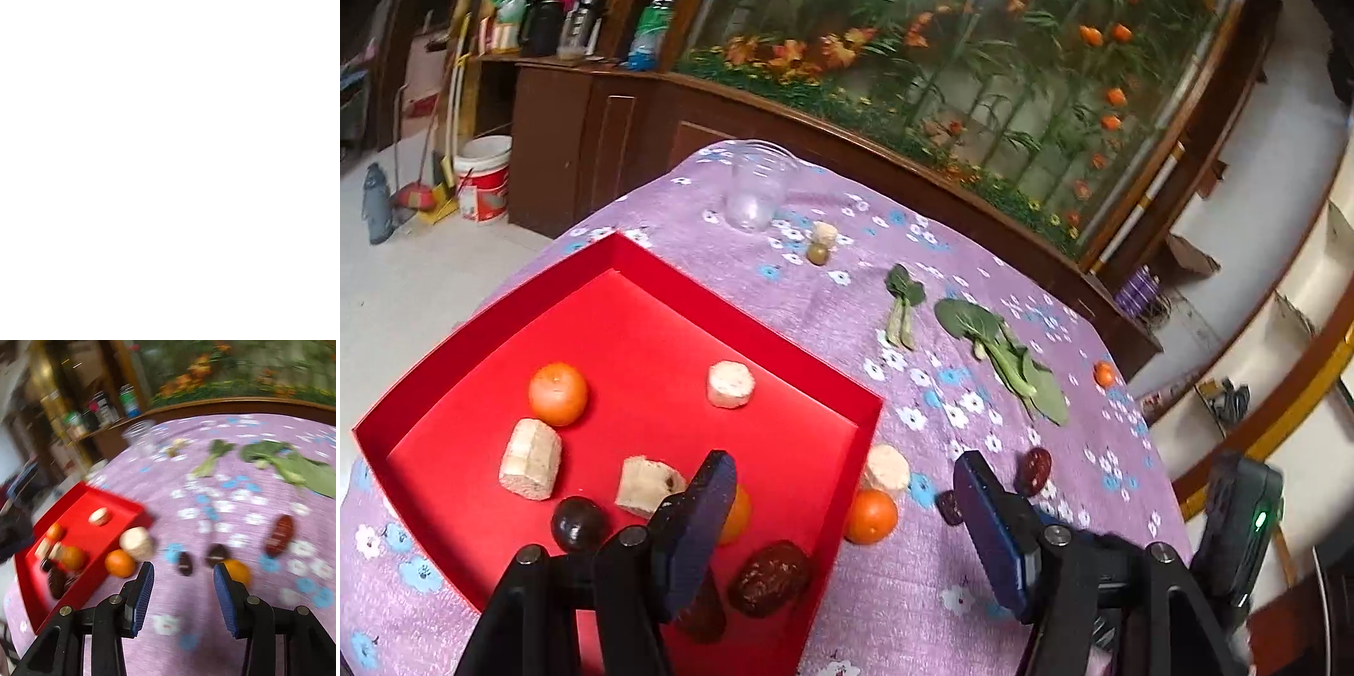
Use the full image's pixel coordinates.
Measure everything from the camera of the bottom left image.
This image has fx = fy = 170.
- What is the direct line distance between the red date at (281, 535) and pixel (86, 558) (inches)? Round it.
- About 10 in.
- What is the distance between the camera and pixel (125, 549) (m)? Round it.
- The depth is 0.19 m.
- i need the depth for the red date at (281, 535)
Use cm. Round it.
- Roughly 14 cm.
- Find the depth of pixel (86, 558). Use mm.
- Somewhere near 228 mm.
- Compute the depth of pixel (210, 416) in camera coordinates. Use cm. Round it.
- It's 55 cm away.
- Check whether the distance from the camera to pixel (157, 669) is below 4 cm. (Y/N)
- N.
